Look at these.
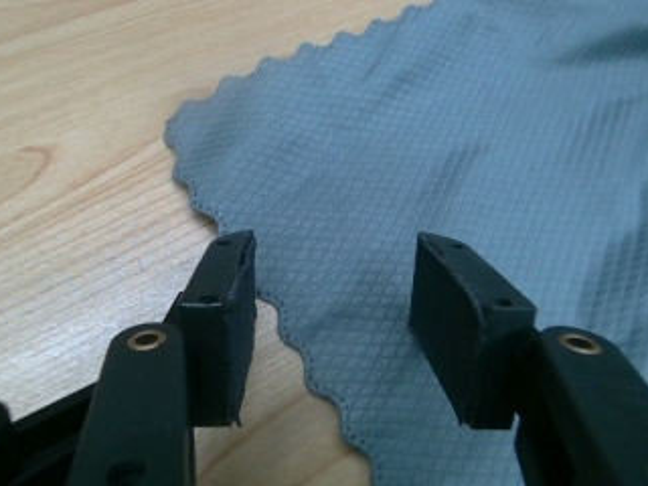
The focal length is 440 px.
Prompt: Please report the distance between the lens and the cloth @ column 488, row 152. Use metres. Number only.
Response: 0.129

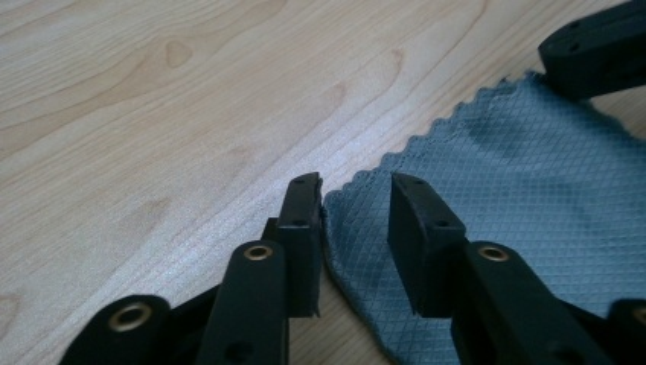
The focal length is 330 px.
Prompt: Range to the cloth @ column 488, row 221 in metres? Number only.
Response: 0.103

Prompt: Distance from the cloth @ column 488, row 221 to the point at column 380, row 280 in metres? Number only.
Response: 0.041

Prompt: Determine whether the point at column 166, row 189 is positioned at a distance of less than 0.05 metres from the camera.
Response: no

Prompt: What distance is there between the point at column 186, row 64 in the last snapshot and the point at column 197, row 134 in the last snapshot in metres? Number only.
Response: 0.037

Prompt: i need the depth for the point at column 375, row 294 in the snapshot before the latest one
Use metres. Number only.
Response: 0.100

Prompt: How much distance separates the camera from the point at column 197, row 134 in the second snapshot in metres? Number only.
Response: 0.129

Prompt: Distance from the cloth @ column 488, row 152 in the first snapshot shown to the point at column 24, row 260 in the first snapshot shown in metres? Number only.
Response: 0.129

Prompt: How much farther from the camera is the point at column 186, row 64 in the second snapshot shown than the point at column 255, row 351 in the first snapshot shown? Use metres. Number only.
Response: 0.038

